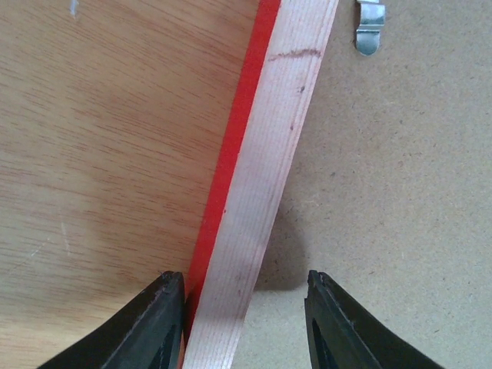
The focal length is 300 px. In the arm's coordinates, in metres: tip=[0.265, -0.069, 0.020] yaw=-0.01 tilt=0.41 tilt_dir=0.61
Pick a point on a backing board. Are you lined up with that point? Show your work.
Backing board: pixel (385, 153)
Where the gripper would land: (245, 288)
Gap right in the picture ≈ 0.061 m
Gap up in the picture ≈ 0.040 m
Picture right, in the arm's axes = (cos(yaw), sin(yaw)) = (cos(-0.01), sin(-0.01)) = (1.000, -0.010)
Picture up, in the arm's axes = (-sin(yaw), cos(yaw)) = (0.010, 1.000)
Move = gap right × picture right + gap up × picture up = 0.061 × (1.000, -0.010) + 0.040 × (0.010, 1.000) = (0.061, 0.039) m
Goal = tip + move = (0.265, -0.069) + (0.061, 0.039) = (0.326, -0.030) m
Length of the move = √(0.061² + 0.039²) = 0.072 m
Lined up (within 0.02 m)? 0.072 ≥ 0.02, so no
